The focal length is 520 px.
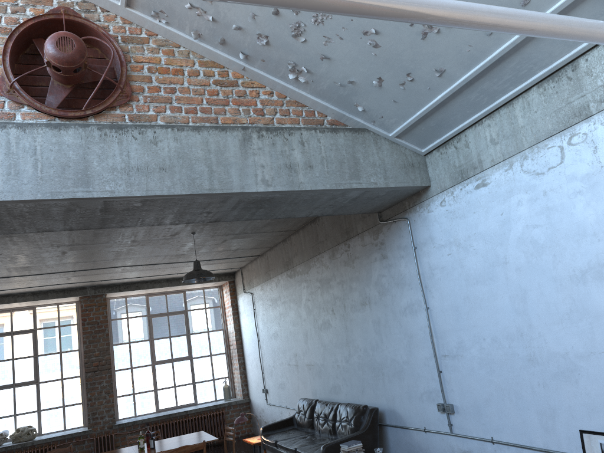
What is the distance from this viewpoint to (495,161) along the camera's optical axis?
190 inches

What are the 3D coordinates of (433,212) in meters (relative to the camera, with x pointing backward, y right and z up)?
(-5.70, 1.44, 0.15)

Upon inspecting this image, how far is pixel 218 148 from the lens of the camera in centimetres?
489

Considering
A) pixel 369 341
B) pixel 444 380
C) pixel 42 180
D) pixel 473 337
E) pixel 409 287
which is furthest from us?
pixel 369 341

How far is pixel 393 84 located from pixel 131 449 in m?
5.95

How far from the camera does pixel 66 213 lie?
15.4 ft

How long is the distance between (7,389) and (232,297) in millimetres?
5306

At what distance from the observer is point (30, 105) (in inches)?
174

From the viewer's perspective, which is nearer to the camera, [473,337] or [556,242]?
[556,242]

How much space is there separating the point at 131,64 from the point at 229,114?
3.30 feet

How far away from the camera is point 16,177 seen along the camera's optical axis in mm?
4175

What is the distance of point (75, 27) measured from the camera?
4837 mm

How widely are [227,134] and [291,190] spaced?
802 millimetres

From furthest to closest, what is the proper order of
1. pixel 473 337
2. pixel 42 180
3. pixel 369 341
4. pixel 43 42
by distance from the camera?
pixel 369 341, pixel 473 337, pixel 43 42, pixel 42 180

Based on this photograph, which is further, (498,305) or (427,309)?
(427,309)

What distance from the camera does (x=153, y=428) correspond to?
11.6 meters

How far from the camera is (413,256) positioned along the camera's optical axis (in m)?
6.03

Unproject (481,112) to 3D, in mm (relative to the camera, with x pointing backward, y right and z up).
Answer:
(-4860, 1669, 1055)

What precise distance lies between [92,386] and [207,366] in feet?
9.23

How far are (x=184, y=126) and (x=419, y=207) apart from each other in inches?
108

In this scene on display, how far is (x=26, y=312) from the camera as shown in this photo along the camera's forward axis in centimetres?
1204

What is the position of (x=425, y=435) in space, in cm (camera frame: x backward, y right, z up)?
(-609, 144, -243)
